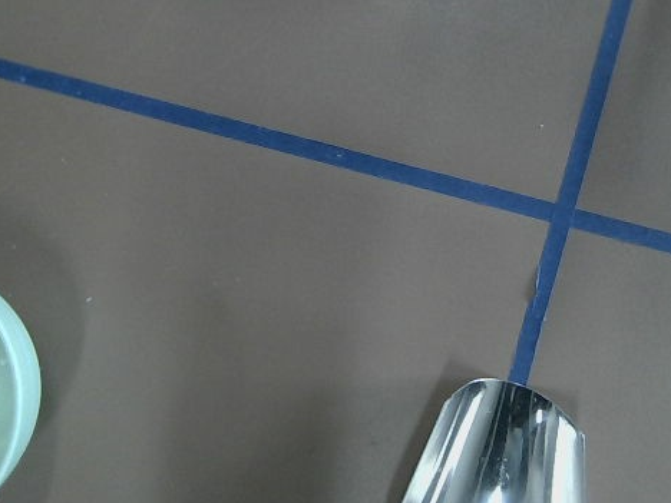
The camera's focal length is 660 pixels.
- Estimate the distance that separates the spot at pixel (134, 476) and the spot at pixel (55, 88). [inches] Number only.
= 8.1
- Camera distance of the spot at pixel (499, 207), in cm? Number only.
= 33.5
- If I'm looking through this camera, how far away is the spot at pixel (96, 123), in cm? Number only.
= 35.6
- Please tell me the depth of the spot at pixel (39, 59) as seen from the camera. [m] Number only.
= 0.360
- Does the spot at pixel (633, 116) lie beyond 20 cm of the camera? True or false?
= true
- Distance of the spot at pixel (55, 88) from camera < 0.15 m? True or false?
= false
